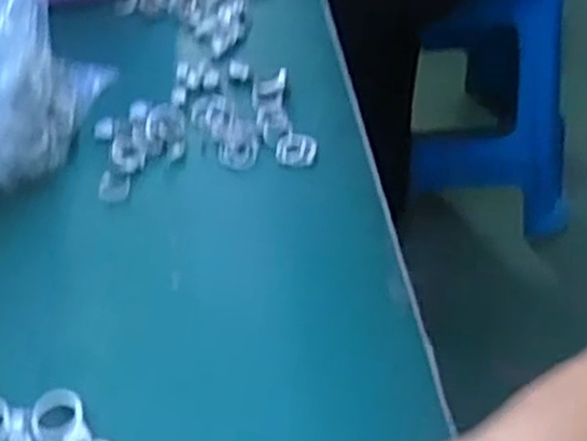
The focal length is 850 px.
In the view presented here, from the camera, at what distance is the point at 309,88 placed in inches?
23.69

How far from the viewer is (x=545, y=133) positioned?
1.370m

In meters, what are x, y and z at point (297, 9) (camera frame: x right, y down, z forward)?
(0.004, -0.174, 0.689)

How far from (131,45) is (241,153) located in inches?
6.95

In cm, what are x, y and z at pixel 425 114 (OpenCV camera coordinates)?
(26.0, -20.9, 167.9)

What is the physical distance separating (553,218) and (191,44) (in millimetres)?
905

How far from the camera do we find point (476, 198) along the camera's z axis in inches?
55.22

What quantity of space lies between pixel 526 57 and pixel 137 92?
0.824 meters

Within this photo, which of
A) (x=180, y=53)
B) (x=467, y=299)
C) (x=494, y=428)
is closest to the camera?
(x=494, y=428)

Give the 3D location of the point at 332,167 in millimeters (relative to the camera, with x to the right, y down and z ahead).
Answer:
(25, -35, 556)

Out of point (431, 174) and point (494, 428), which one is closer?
point (494, 428)

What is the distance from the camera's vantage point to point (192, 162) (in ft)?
1.846

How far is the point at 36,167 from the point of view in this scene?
0.544 meters

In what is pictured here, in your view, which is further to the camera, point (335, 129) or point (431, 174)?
point (431, 174)

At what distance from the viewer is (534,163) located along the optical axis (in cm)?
139.0

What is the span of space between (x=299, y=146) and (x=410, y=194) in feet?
2.893

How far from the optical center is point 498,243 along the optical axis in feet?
4.573

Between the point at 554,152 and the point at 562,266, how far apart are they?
184 millimetres

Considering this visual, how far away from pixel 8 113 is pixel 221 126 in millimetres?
142

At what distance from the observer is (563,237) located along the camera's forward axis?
1.406 m

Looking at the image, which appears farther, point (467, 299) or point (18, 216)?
point (467, 299)

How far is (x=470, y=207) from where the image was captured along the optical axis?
140.3 centimetres

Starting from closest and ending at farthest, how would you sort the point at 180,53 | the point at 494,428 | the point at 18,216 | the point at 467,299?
the point at 494,428 < the point at 18,216 < the point at 180,53 < the point at 467,299
